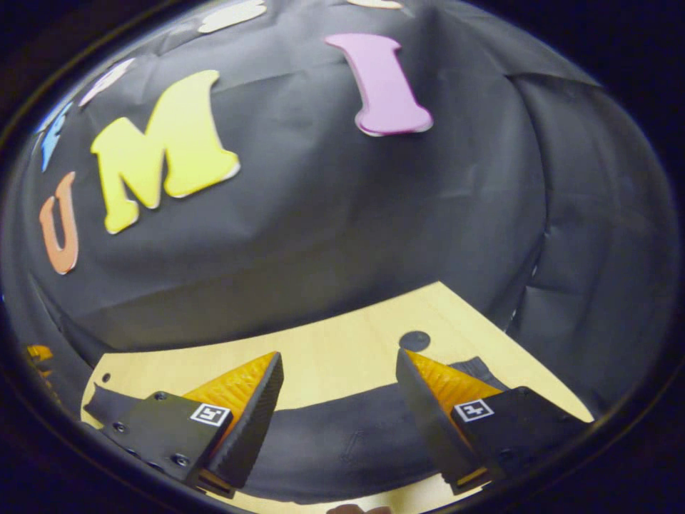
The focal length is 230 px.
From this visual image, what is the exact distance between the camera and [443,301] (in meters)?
0.432

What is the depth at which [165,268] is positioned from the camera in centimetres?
35.0

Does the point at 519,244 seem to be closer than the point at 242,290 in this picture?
No

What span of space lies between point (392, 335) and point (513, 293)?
0.551 meters

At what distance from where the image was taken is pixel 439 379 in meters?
0.094

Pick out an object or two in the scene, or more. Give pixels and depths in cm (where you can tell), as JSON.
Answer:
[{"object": "jeans", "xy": [342, 442]}, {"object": "table", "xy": [342, 357], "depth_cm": 34.8}]

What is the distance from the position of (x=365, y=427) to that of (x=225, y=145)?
50.5cm

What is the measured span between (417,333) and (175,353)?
572 millimetres

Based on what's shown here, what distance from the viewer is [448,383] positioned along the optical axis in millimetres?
89

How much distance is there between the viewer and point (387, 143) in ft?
1.182

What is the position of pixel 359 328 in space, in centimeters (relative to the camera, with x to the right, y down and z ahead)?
(3.3, 15.3, 41.4)

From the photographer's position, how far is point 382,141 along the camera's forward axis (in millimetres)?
356

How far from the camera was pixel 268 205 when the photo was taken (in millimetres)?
350

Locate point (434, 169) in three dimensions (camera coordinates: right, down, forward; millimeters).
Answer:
(193, -207, 416)

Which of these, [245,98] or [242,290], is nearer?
[245,98]

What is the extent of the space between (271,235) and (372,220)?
0.188 metres

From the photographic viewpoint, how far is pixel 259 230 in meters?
0.363

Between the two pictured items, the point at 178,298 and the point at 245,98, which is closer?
the point at 245,98
